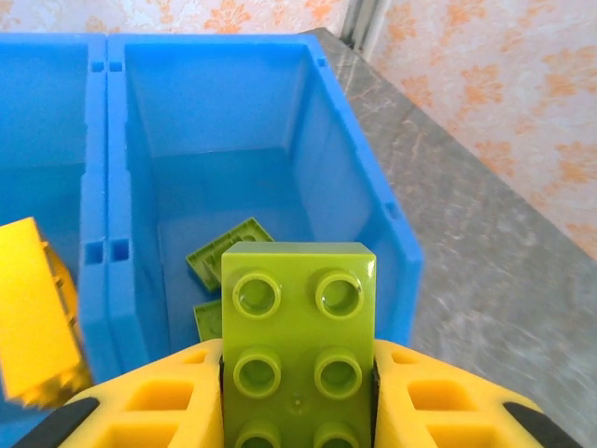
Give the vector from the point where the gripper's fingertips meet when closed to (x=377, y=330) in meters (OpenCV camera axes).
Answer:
(0.050, 0.031, 0.133)

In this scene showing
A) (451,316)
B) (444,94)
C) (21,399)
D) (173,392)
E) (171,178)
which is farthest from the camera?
(444,94)

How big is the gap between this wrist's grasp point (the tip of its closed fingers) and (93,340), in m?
0.103

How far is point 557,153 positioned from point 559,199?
54mm

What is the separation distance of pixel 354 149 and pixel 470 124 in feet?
1.034

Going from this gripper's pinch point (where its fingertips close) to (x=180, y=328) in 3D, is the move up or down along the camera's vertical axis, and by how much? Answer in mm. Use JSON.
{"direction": "down", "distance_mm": 37}

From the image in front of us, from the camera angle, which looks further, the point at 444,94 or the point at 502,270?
the point at 444,94

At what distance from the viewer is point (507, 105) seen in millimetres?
421

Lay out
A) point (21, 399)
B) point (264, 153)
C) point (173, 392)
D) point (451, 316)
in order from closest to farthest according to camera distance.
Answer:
point (173, 392)
point (21, 399)
point (451, 316)
point (264, 153)

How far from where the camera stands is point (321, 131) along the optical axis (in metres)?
0.276

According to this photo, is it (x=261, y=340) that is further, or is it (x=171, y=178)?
(x=171, y=178)

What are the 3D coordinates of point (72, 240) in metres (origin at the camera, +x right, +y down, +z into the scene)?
(-0.171, 0.012, 0.280)

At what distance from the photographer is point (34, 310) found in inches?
7.34

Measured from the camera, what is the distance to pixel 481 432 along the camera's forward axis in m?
0.057

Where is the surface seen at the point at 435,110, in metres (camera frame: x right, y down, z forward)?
(0.194, -0.157, 0.503)

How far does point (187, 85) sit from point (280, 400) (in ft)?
0.875

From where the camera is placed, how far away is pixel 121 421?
57 mm

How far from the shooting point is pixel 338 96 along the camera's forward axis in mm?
253

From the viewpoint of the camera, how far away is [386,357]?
3.15 inches

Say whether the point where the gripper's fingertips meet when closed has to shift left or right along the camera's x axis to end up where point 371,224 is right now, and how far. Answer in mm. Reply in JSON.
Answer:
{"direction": "right", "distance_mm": 45}

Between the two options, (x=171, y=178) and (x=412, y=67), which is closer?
(x=171, y=178)

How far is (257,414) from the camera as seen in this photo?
7.6cm

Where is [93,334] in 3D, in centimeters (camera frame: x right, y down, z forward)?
(-8.3, 4.5, 15.1)

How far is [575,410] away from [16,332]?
0.373m

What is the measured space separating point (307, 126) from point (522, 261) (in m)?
0.239

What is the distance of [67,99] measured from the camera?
26.6cm

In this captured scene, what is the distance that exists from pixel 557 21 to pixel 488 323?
296 mm
